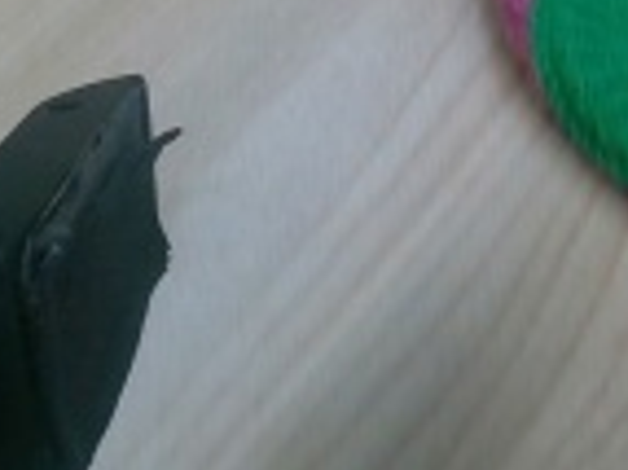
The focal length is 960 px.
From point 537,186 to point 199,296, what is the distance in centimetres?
5.8

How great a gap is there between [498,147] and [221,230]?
48 millimetres

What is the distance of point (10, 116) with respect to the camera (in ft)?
0.54

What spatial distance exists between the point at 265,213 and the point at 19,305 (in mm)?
85

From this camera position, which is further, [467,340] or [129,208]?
[467,340]

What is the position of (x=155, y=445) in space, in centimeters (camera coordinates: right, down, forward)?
(-2.3, 3.1, 14.5)

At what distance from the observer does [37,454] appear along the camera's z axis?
0.254 ft

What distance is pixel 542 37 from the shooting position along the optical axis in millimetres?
159

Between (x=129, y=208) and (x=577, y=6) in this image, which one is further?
(x=577, y=6)

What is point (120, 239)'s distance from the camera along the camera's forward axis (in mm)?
95

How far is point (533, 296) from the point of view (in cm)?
14.9

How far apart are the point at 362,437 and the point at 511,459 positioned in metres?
0.02

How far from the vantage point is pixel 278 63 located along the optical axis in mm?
167

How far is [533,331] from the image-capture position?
147 millimetres

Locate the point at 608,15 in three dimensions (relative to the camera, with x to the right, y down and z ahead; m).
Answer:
(0.050, -0.037, 0.158)

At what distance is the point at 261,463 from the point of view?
143mm

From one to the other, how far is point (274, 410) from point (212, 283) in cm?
2.2

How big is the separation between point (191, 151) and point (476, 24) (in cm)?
5.5

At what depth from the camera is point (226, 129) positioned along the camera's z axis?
0.533 ft

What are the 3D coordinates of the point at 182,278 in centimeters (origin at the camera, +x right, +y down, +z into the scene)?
(-2.1, 0.7, 15.4)
